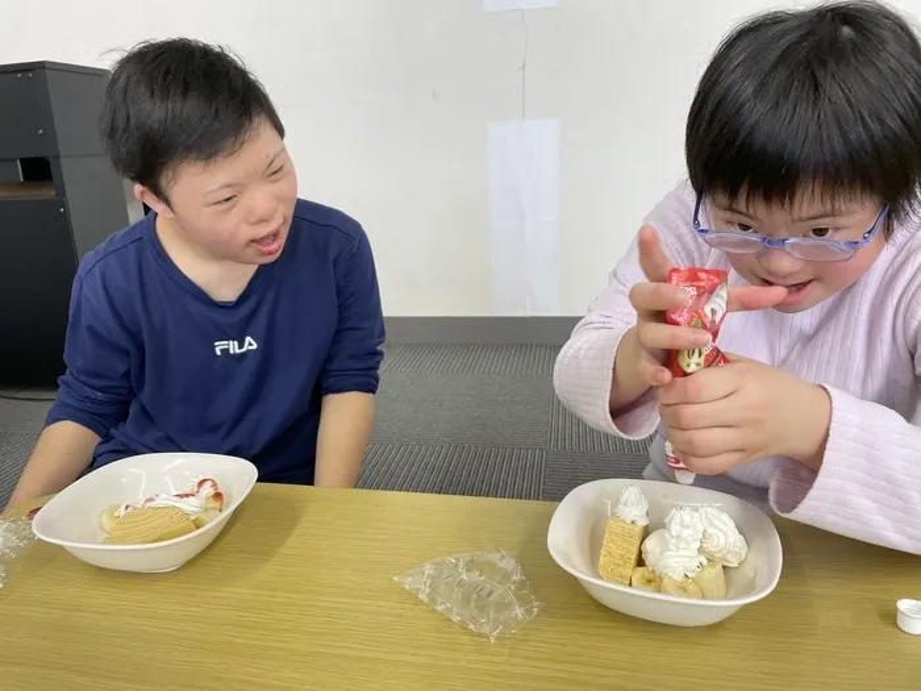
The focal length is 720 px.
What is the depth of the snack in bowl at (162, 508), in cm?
70.9
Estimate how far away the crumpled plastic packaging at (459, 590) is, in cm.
62.1
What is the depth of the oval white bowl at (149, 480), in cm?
75.0
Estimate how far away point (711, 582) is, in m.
0.576
